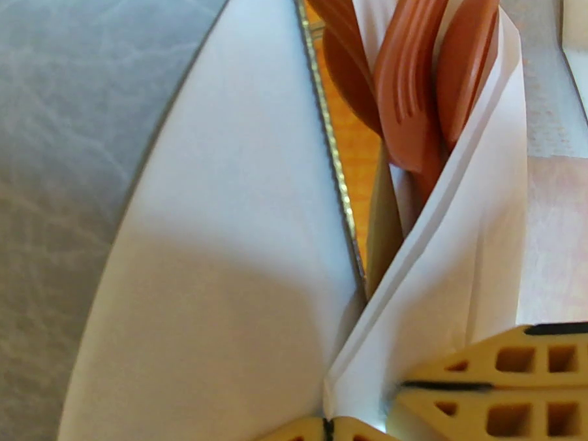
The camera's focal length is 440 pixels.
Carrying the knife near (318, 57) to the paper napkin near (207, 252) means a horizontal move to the left in the frame.
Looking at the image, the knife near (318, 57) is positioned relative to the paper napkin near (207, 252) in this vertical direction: up.
